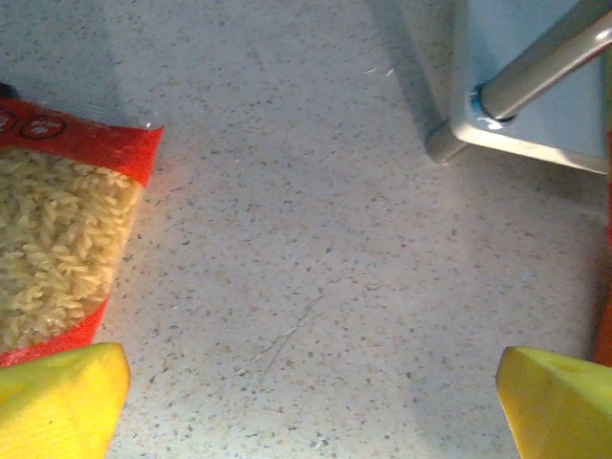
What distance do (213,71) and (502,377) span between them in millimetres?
253

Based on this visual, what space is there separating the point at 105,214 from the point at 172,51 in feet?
0.440

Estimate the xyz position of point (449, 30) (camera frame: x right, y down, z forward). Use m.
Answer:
(0.120, -0.166, 0.307)

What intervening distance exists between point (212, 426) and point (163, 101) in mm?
209

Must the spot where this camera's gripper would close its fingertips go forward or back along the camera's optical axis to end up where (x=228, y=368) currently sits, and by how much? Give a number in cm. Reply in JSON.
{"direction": "forward", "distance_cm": 13.0}

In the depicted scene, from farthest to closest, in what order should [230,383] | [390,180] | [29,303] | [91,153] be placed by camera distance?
[390,180]
[230,383]
[91,153]
[29,303]

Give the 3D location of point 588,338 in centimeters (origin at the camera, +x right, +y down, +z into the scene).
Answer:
(20.9, 8.1, 27.2)

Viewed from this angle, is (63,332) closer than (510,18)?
Yes

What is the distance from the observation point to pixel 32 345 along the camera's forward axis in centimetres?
17.3

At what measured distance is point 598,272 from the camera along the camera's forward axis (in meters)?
0.285

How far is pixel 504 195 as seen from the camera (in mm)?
284

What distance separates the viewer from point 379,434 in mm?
231

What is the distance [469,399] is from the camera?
0.808 ft

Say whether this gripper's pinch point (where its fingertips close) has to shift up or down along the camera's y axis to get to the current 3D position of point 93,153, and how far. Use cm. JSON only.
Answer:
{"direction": "up", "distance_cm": 7.5}

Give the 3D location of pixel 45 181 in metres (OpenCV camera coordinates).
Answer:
(-0.132, -0.024, 0.187)

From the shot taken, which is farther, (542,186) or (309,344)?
(542,186)

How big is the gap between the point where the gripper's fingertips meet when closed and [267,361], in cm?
14.5

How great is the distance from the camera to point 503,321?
0.861 feet

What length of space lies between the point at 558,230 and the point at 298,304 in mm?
212

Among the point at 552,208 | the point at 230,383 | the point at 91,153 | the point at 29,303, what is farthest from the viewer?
the point at 552,208

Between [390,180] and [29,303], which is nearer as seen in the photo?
[29,303]

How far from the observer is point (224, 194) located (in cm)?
24.5

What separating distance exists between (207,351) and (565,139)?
0.253 m

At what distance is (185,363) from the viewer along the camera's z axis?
22.0 cm

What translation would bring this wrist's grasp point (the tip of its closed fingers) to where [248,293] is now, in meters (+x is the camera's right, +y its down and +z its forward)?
(-0.038, 0.006, 0.142)

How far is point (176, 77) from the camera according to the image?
256mm

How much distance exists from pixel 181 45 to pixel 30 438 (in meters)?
0.262
